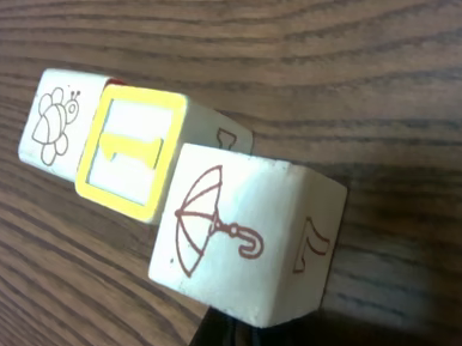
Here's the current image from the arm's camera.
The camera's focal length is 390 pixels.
Query: Would a 2 centimetres slot accommodate the umbrella cube at (253, 208) widthwise?
Result: No
Query: If I'm looking through this camera, how far away is the umbrella cube at (253, 208) (centimeters)? Tell me briefly.
Result: Depth: 7.3 centimetres.
